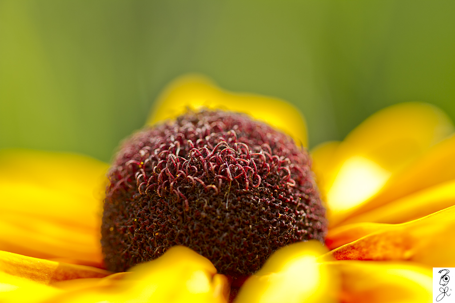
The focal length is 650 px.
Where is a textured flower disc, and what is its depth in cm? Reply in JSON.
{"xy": [209, 192], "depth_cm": 4.9}
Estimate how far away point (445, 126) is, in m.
0.067
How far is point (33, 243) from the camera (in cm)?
5.5
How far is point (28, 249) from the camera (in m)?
0.054
